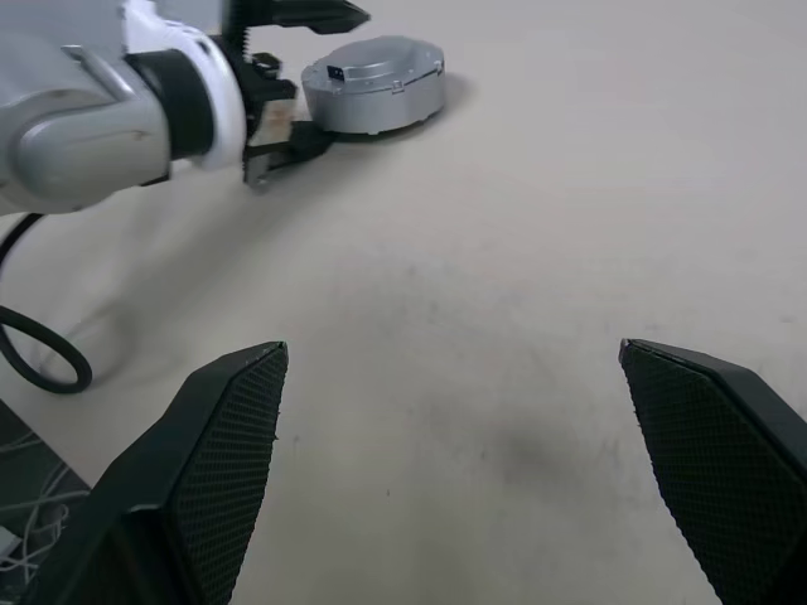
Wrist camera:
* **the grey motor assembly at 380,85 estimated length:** 86 millimeters.
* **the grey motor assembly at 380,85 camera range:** 289 millimeters.
